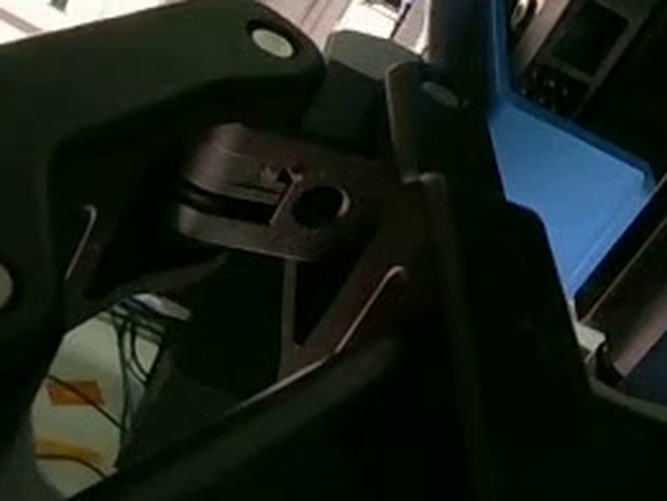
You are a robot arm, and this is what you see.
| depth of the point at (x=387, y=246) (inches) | 3.9 |
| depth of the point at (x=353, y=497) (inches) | 2.9 |
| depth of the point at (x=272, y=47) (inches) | 4.3 |
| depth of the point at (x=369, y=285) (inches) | 4.0 |
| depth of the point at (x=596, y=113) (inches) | 5.1 |
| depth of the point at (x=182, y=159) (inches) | 4.1 |
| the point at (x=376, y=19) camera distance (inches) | 18.4 |
